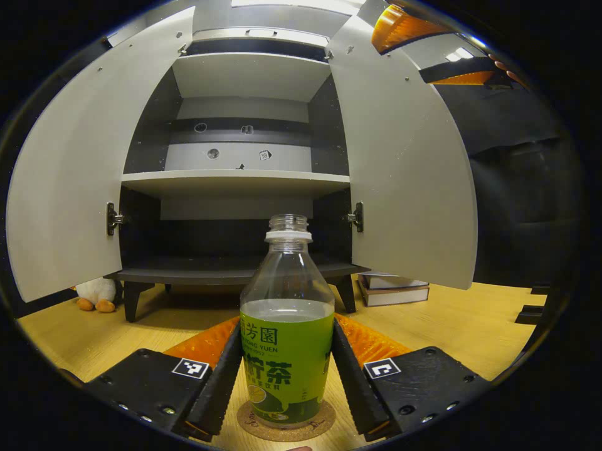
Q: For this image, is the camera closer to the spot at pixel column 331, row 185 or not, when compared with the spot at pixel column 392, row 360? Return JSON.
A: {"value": false}
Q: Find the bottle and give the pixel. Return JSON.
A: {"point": [287, 351]}
